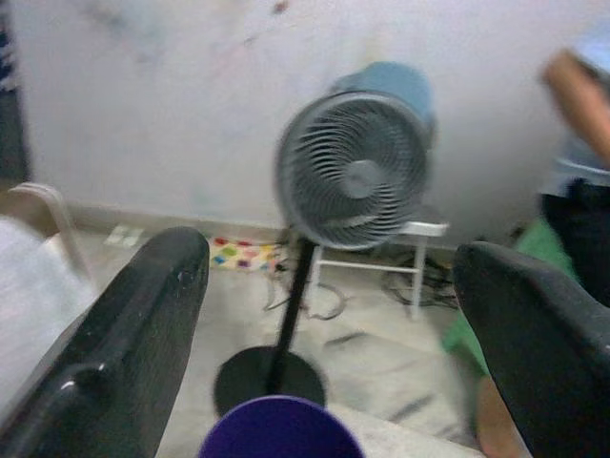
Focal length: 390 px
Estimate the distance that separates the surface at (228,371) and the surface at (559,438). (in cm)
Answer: 98.1 cm
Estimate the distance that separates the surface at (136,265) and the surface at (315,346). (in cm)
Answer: 109.8 cm
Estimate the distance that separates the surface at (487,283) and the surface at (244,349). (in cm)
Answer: 103.3 cm
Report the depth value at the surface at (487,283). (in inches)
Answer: 3.4 in
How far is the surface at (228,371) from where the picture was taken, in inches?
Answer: 37.9 in
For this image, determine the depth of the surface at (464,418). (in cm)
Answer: 104.1 cm
